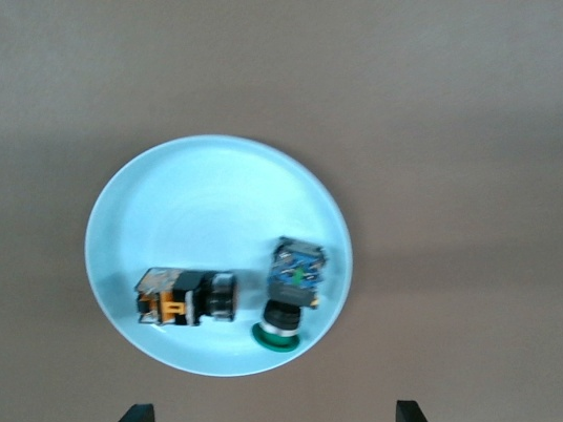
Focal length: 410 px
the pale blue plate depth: 28.5 cm.
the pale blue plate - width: 18.6 cm.
